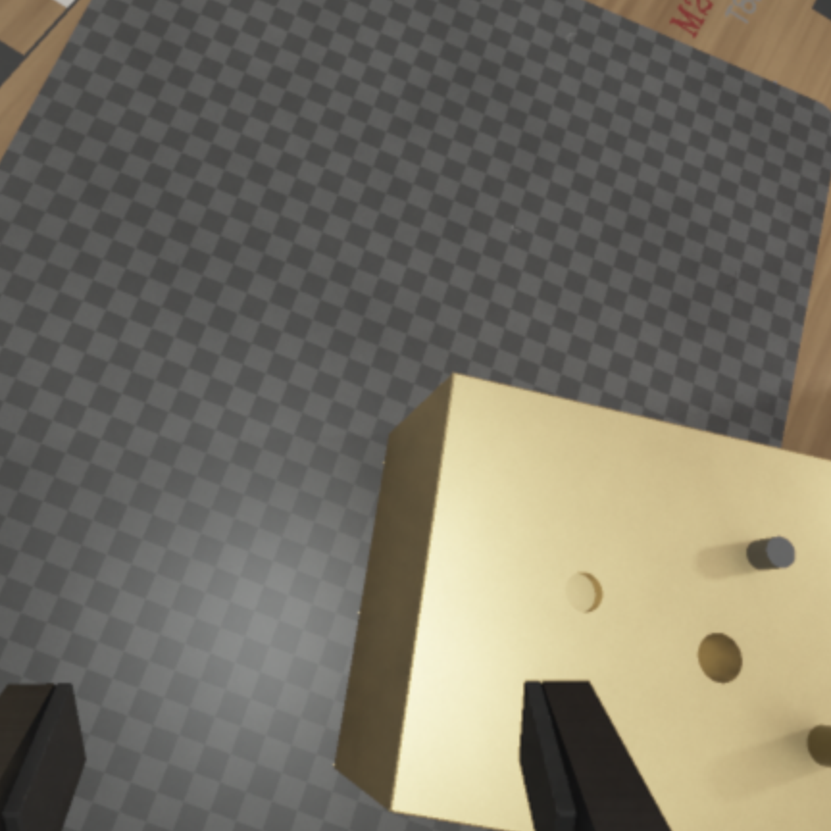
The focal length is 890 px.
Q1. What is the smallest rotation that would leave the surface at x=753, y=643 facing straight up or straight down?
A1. 0°

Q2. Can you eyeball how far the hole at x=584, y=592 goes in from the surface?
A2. 4 mm

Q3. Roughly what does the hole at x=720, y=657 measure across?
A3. 12 mm

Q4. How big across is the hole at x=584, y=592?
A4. 10 mm

